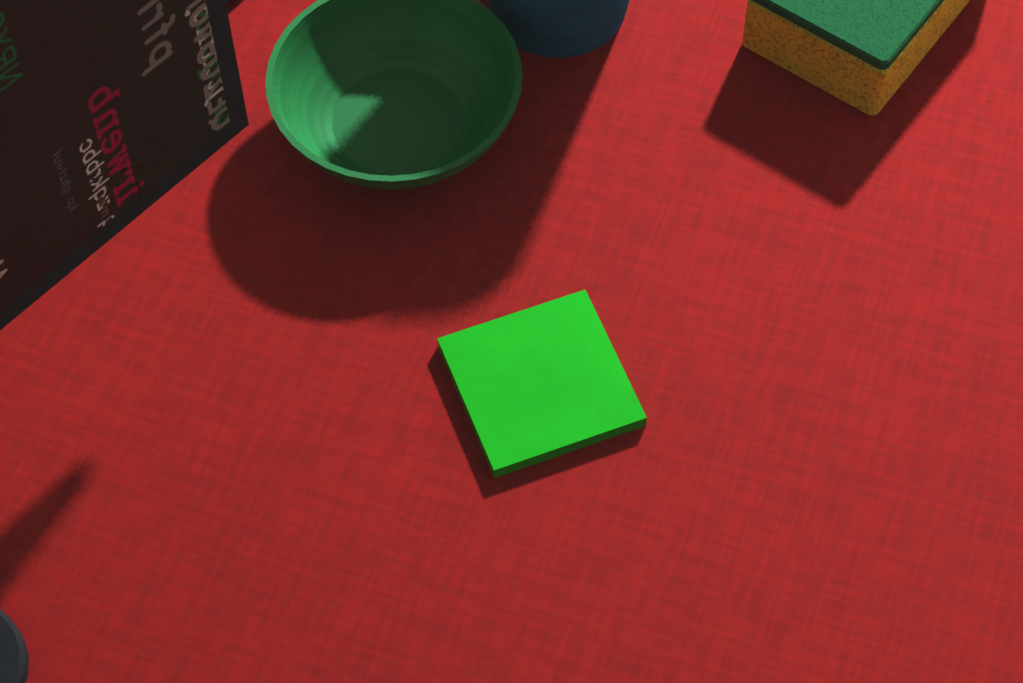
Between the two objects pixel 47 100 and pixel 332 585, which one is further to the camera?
pixel 332 585

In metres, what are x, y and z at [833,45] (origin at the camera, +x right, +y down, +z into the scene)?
(0.140, -0.129, 0.913)

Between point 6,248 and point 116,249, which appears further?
point 116,249

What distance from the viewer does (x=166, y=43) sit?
755 millimetres

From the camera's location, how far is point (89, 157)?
2.495ft

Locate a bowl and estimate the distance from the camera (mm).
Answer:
(394,88), 938 mm

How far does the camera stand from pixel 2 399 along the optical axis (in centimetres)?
86.1

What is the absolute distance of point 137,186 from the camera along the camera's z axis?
79.6 centimetres

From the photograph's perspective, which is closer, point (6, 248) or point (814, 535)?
point (6, 248)

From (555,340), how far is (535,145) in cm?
10.5

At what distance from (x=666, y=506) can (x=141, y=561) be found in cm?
20.7

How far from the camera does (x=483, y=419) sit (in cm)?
84.7

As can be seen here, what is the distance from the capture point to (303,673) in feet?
2.62

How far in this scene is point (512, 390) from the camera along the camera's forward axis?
853mm

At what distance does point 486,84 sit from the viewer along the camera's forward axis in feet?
3.04

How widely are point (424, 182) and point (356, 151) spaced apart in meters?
0.05

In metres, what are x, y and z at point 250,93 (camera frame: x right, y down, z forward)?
(-0.117, -0.111, 0.942)

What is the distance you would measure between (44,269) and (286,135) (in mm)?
144
